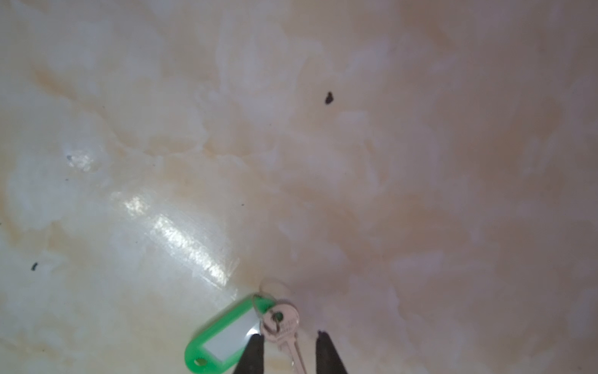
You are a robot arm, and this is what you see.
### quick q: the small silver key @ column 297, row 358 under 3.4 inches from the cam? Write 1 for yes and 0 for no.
0

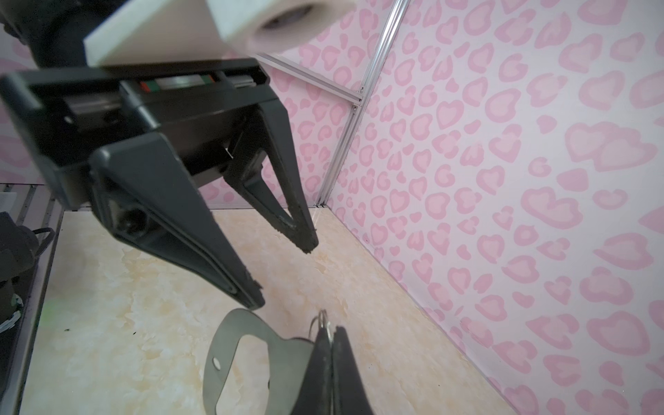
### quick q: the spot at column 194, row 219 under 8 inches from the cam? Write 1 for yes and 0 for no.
1

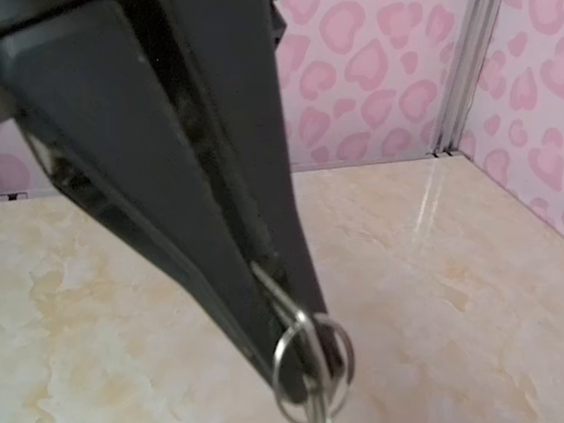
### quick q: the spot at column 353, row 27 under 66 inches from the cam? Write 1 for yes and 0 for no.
1

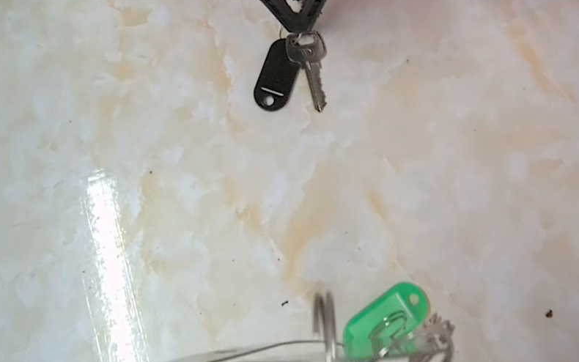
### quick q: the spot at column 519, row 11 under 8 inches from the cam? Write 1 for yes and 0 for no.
0

